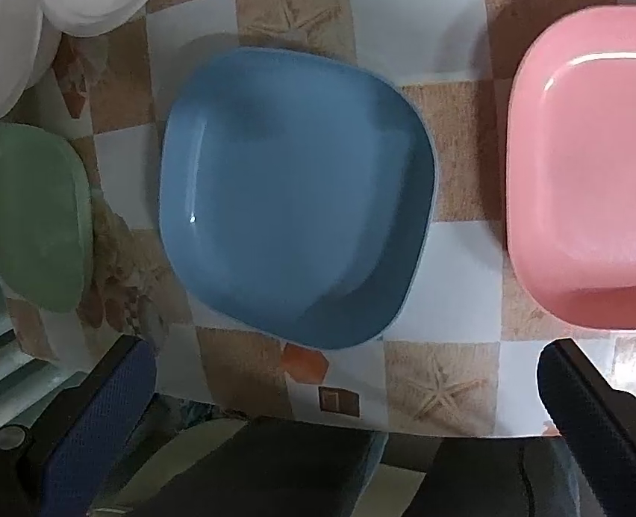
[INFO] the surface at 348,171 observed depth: 9.2 in.
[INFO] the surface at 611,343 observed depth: 8.5 in.
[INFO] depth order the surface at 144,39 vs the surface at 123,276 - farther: The surface at 123,276.
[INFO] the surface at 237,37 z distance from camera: 9.2 in.
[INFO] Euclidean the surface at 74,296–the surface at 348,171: 9.6 in.
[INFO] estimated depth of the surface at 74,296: 13.0 in.
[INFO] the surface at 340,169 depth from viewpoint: 9.3 in.
